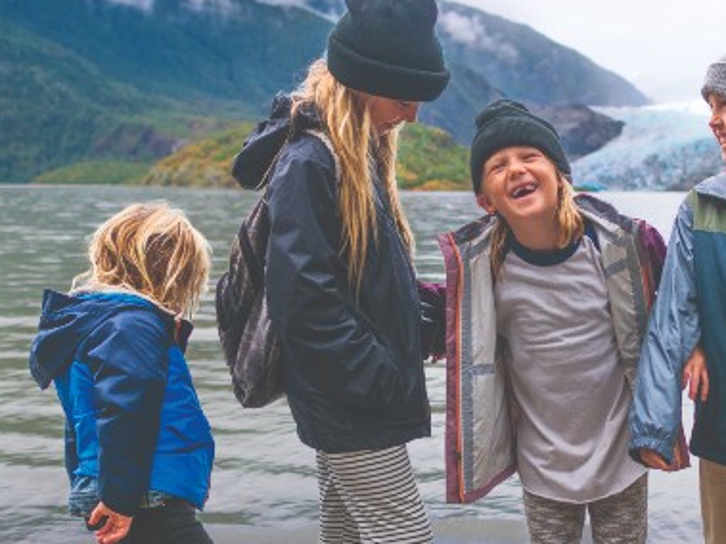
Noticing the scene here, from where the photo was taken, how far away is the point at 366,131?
13.7 ft

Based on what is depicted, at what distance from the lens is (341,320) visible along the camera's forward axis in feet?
12.9

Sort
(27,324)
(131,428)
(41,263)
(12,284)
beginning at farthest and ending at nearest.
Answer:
(41,263)
(12,284)
(27,324)
(131,428)

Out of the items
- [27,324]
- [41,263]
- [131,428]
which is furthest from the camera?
[41,263]

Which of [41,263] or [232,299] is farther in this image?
[41,263]

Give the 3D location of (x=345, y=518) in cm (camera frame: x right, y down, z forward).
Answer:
(-6, 91, 450)

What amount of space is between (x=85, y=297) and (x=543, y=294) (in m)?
1.56

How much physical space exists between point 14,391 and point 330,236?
12.1 meters

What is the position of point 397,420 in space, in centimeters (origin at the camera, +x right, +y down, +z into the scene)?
(12, 50, 408)

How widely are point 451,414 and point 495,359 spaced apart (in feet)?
0.85

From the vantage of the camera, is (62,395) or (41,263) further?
(41,263)

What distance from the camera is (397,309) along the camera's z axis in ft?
13.6

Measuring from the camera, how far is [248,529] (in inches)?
351

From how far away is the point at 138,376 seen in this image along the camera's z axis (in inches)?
158

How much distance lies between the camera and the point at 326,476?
4.37 meters

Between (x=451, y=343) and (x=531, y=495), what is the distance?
63 centimetres

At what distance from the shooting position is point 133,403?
402 centimetres

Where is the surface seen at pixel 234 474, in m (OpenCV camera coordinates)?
(-1.09, 1.75, 10.71)

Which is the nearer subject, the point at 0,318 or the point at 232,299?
the point at 232,299

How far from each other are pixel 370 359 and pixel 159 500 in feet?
2.80

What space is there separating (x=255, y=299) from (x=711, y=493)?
1.76 metres

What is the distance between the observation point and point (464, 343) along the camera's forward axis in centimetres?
431

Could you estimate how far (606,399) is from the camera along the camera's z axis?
4.34 m
